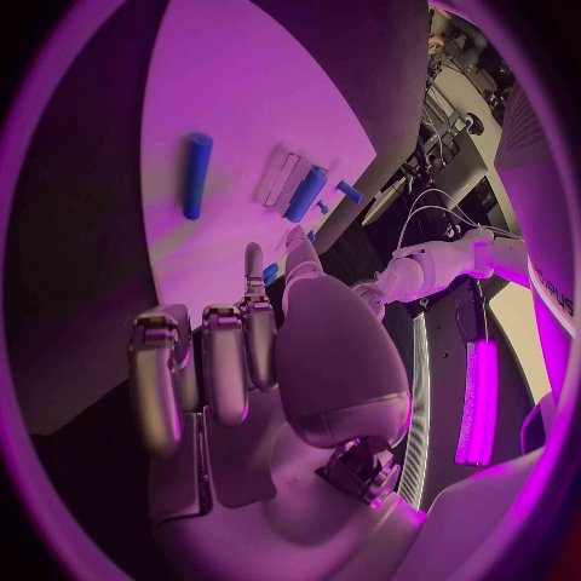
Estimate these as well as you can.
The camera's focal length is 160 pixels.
The distance between the camera and the rod at pixel <196, 176> comes out to 0.081 m.
The point at <222, 256> sits 0.200 m from the camera.
Judging by eye, the point at <166, 189> is 0.085 m from the camera.
Comparing the point at <326, 132> with the point at <173, 155>, the object at greater depth is the point at <326, 132>.
Of the point at <224, 193> and the point at <356, 143>, the one sitting further away is the point at <356, 143>.
The distance from the camera to the point at <226, 165> is 0.108 m.
